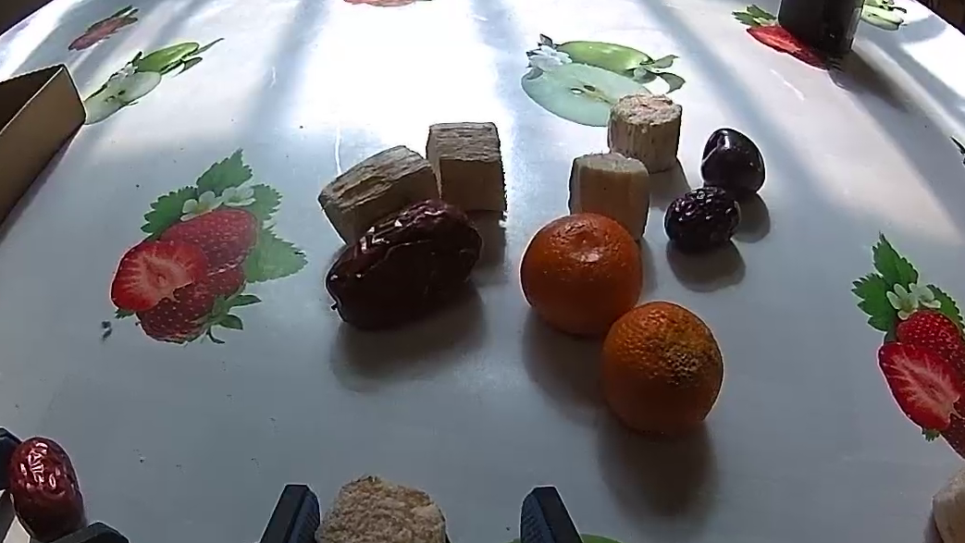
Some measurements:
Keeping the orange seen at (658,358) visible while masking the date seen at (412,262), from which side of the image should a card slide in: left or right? left
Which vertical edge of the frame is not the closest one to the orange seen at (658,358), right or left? left
